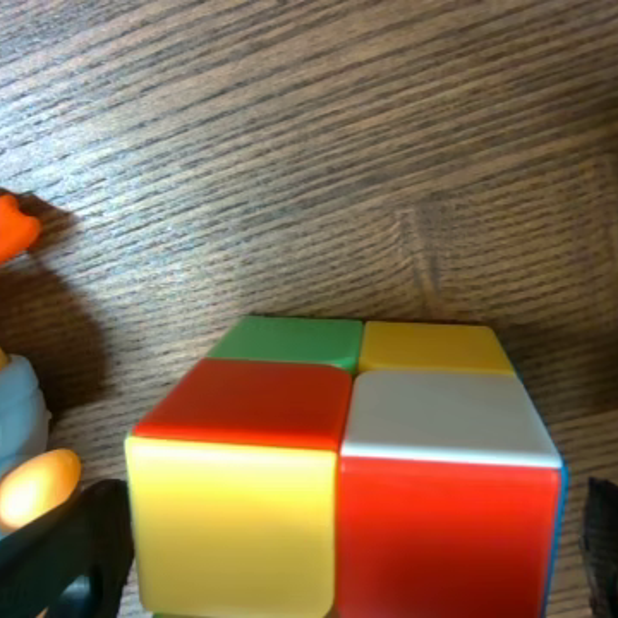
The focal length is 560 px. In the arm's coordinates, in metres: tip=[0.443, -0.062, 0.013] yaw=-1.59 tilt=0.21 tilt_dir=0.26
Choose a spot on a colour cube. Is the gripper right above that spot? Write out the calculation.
Colour cube: at (345, 466)
Where the gripper would land: (361, 441)
Error right in the image ≈ 0.001 m
Error up in the image ≈ 0.024 m (as if seen from straight overhead; perspective puts the point's pixel below the landing spot)
Image right, in the arm's axes = (cos(yaw), sin(yaw)) = (cos(-1.59), sin(-1.59)) = (-0.019, -1.000)
Image up, in the arm's axes = (-sin(yaw), cos(yaw)) = (1.000, -0.019)
Move = error right × image right + error up × image up = 0.001 × (-0.019, -1.000) + 0.024 × (1.000, -0.019) = (0.024, -0.001) m
New position = tip + move = (0.443, -0.062) + (0.024, -0.001) = (0.467, -0.063) m
Distance to move = √(0.024² + (-0.001)²) = 0.024 m
Lined up (within 0.02 m)? 0.024 ≥ 0.02, so no
